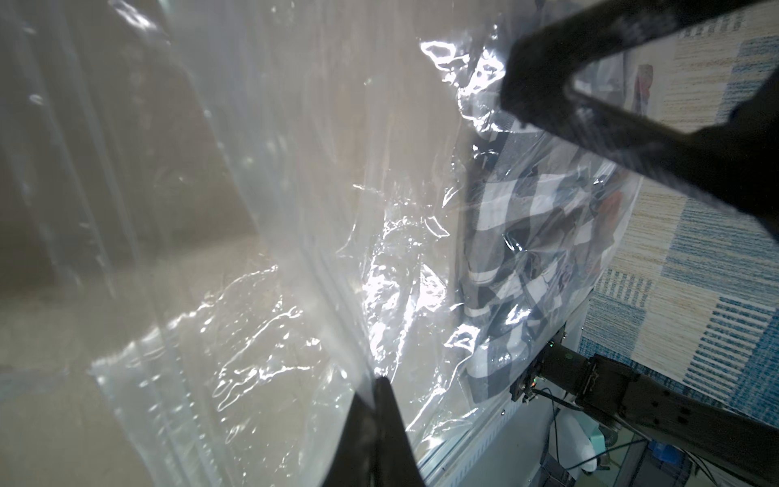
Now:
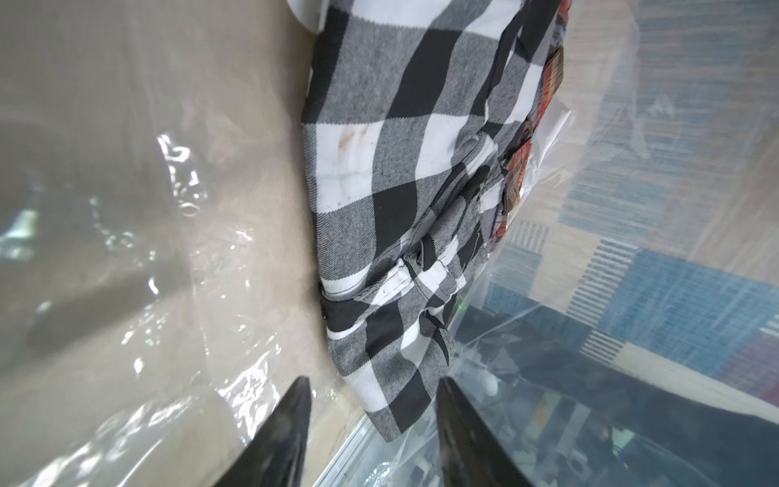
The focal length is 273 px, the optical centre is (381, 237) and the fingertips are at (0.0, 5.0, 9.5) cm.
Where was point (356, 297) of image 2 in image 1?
[489, 286]
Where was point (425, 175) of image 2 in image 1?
[536, 213]
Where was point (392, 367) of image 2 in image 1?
[498, 353]
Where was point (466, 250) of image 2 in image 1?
[564, 273]
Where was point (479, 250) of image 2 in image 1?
[574, 276]
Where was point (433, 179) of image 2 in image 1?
[541, 215]
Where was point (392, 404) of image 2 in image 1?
[490, 376]
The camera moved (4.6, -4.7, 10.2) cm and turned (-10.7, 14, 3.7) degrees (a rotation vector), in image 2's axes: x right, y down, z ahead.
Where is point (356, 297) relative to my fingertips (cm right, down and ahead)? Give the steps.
Match in image 1: (489, 286)
Lens distortion: small
With the camera's turn undone = (489, 286) rotated by (10.7, -14, -3.7) degrees = (417, 228)
Shift in y = 228 − 297 = -69 px
Pixels from centre = 228 − 237 = -9 px
Depth = (focal length × move down − pixels from centre × move ahead) / shift = (273 × (-4.7) − (-9) × 10.2) / (-69) = (-1283.1 − (-91.8)) / (-69) = -1191.3 / (-69) = 17.3 cm
Right of the camera ≈ -1.6 cm
Down from the camera ≈ 3.5 cm
Offset = (right, down, depth) − fingertips = (-1.6, 3.5, 17.3) − (0.0, 5.0, 9.5) = (-1.6, -1.5, 7.8) cm
Between the fingers? no
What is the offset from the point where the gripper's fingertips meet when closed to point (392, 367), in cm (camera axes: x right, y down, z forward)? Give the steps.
Match in image 1: (498, 353)
Lens distortion: small
With the camera's turn undone = (498, 353) rotated by (10.7, -14, -3.7) degrees = (426, 286)
Shift in y = 286 − 367 = -81 px
Pixels from centre = 286 − 237 = 49 px
Depth = (focal length × move down − pixels from centre × move ahead) / shift = (273 × (-4.7) − 49 × 10.2) / (-81) = (-1283.1 − 499.8) / (-81) = -1782.9 / (-81) = 22.0 cm
Right of the camera ≈ 0.9 cm
Down from the camera ≈ 9.8 cm
Offset = (right, down, depth) − fingertips = (0.9, 9.8, 22.0) − (0.0, 5.0, 9.5) = (0.9, 4.8, 12.5) cm
Between the fingers? no
